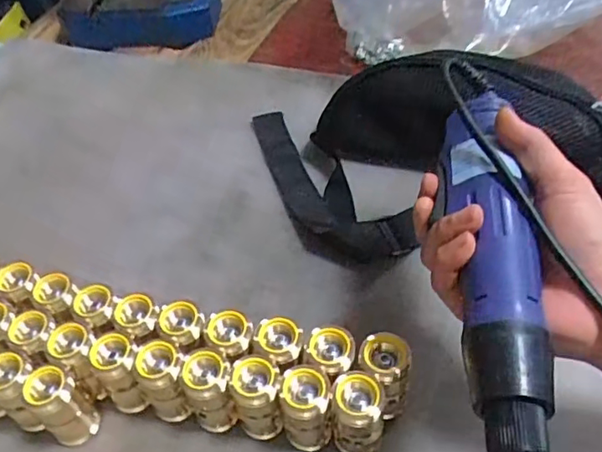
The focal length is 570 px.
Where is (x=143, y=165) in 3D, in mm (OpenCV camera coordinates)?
(-154, -59, 553)

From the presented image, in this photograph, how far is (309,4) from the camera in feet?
2.31

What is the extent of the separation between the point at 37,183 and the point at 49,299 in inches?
7.50

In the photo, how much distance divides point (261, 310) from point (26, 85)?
0.44 metres

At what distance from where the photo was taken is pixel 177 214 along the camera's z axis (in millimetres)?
511

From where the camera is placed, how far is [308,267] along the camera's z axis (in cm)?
47.3

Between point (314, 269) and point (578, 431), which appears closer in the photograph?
point (578, 431)

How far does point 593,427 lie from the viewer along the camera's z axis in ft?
1.22

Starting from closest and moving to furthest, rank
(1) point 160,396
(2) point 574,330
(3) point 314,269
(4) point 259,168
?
(2) point 574,330, (1) point 160,396, (3) point 314,269, (4) point 259,168

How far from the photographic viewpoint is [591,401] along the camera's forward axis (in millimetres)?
363

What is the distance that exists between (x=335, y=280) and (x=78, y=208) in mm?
246

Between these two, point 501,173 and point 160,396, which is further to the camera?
point 160,396

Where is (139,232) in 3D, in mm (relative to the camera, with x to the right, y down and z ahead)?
(-142, 6, 499)

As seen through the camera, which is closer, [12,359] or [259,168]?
[12,359]

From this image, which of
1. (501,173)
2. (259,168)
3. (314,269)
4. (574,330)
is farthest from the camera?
(259,168)

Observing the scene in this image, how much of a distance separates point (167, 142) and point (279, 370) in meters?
0.30

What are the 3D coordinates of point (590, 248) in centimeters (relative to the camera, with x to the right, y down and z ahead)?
(14.0, 1.1, 27.9)

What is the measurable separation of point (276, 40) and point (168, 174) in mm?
285

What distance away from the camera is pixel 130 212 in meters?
0.51

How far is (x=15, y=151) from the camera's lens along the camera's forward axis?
0.58 metres

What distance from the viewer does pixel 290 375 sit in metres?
0.35

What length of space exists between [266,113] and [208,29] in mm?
203

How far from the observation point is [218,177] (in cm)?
54.5
